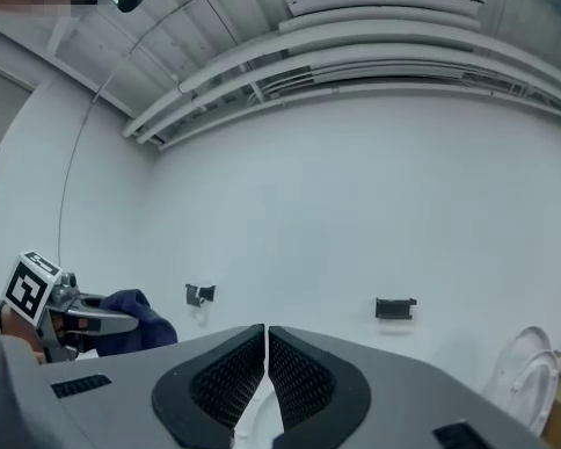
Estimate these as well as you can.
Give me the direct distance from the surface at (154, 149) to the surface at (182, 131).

40 centimetres or so.

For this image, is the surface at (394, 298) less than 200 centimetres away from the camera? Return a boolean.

True

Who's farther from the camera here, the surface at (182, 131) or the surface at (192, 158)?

The surface at (182, 131) is the more distant one.

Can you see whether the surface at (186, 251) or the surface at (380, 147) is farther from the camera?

The more distant is the surface at (186, 251).

